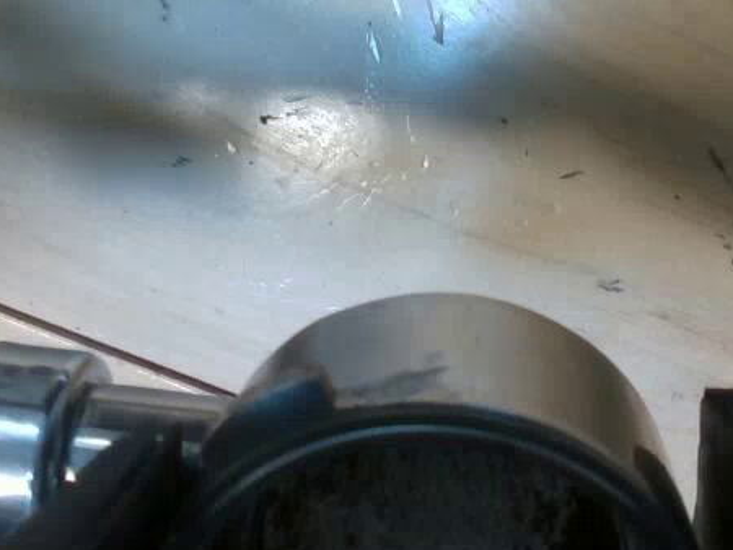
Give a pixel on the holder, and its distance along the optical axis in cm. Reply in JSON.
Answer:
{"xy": [443, 360], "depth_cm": 9.9}

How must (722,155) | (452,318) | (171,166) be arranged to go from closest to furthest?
(452,318) → (722,155) → (171,166)

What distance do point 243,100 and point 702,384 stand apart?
13.9 centimetres

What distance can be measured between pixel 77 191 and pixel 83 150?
12mm

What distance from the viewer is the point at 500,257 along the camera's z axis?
25.5 cm

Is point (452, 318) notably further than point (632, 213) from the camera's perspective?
No

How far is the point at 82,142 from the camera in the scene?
270 millimetres

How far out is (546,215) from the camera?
0.816ft

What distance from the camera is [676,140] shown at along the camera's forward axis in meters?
0.235

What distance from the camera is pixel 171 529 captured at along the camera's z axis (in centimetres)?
9.6

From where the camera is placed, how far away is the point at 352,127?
252 mm

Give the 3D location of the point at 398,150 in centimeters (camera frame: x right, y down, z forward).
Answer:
(0.8, -3.2, 25.2)

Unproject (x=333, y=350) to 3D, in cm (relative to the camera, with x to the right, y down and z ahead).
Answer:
(-0.4, 0.8, 10.7)

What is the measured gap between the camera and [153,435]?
0.097 m

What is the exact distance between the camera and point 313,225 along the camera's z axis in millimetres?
264

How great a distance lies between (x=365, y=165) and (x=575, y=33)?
6.2cm

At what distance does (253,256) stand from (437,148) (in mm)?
59

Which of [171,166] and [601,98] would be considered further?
[171,166]
